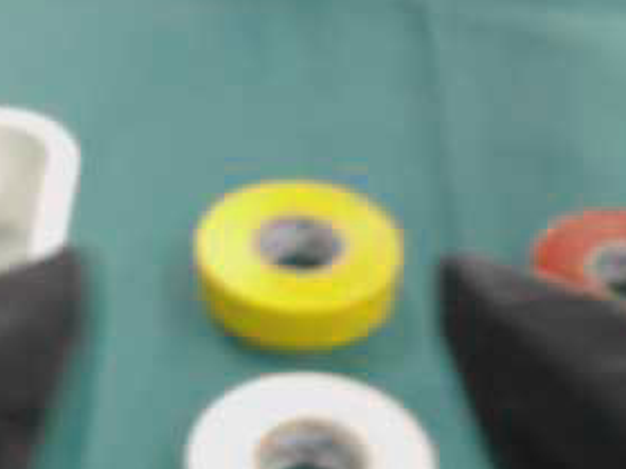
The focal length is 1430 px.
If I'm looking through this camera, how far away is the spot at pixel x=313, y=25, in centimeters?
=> About 69.1cm
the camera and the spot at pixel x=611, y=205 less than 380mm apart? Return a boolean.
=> False
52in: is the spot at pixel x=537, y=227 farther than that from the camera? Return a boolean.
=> False
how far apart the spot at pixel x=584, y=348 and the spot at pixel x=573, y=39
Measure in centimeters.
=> About 58.3cm
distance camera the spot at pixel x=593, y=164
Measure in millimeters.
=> About 615mm
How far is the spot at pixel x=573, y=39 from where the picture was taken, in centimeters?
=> About 69.7cm
